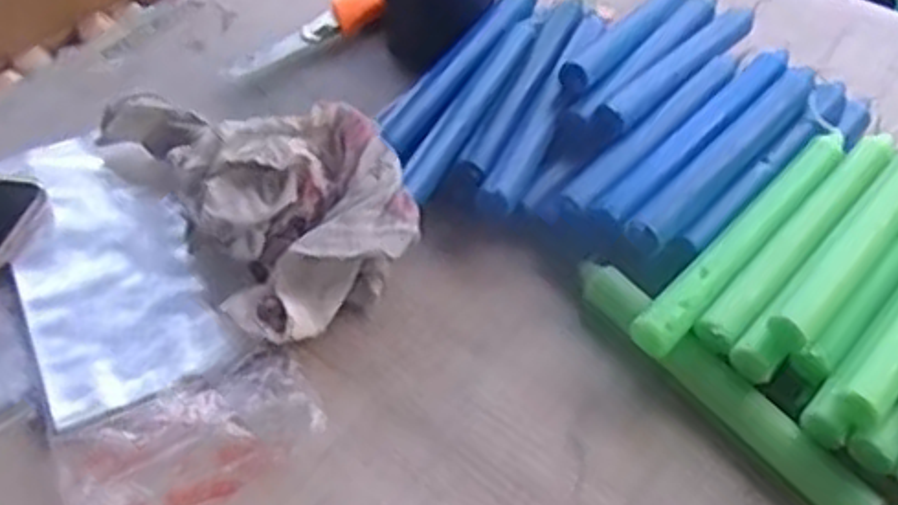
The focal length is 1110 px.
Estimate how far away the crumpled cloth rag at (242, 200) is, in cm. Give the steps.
Edge pixels: (98, 141), (387, 143)
Actual size ~ 14.6 cm
Size in the image = sqrt((387 - 98)**2 + (143 - 141)**2) = 289 px
Distance from the camera = focal length * actual size / size in the image = 1110 * 14.6 / 289 = 56.1 cm
